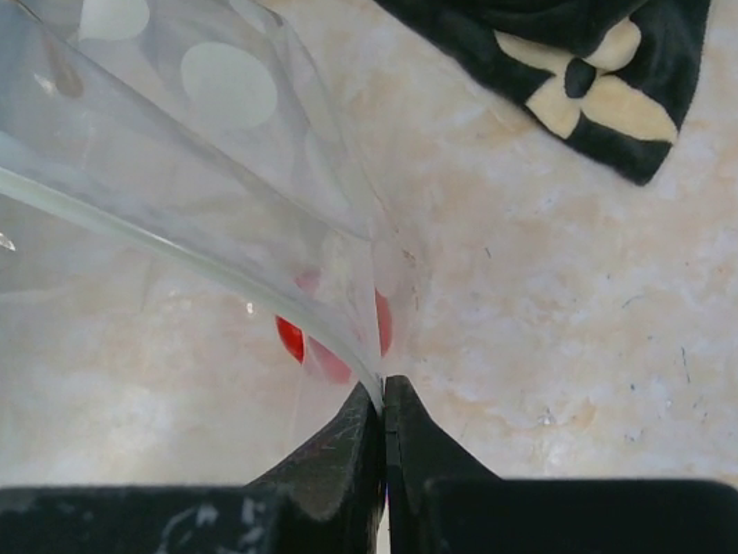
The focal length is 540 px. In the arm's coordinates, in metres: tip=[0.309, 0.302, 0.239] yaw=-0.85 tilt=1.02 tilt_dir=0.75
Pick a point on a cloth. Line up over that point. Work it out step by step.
Cloth: pixel (594, 50)
Spot straight below the gripper: (402, 388)
Gap right in the image ≈ 0.123 m
Gap up in the image ≈ 0.211 m
Image right, in the arm's axes = (cos(yaw), sin(yaw)) = (cos(-0.85), sin(-0.85)) = (0.660, -0.751)
Image up, in the arm's axes = (-sin(yaw), cos(yaw)) = (0.751, 0.660)
Move = gap right × image right + gap up × image up = 0.123 × (0.660, -0.751) + 0.211 × (0.751, 0.660) = (0.240, 0.047) m
Goal = tip + move = (0.309, 0.302) + (0.240, 0.047) = (0.549, 0.349) m
Distance to move = √(0.240² + 0.047²) = 0.245 m
Already lined up (within 0.02 m)? 0.245 ≥ 0.02, so no
